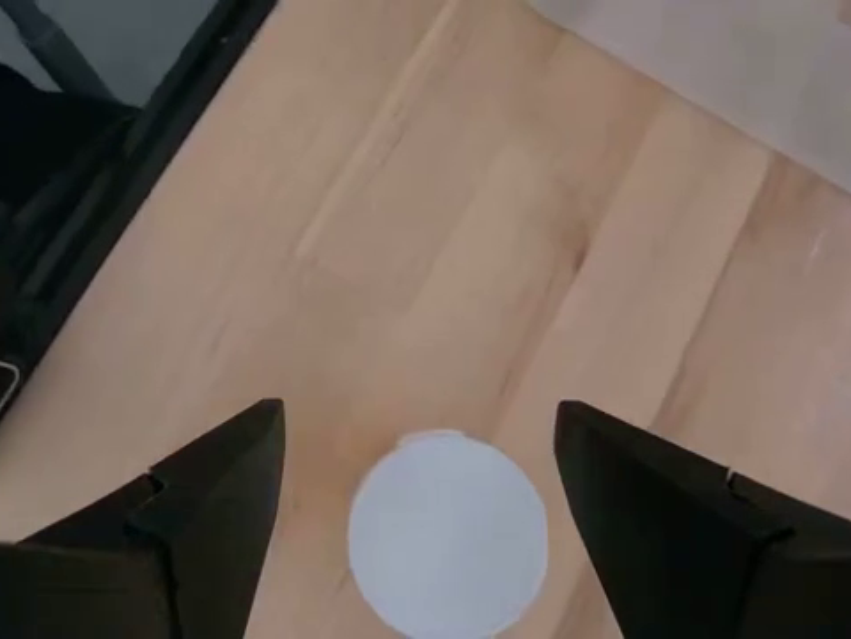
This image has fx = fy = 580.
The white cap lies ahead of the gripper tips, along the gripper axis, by 0.6 centimeters.
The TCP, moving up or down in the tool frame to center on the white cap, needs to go 3.1 centimeters down.
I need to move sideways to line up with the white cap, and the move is 0.6 centimeters right.
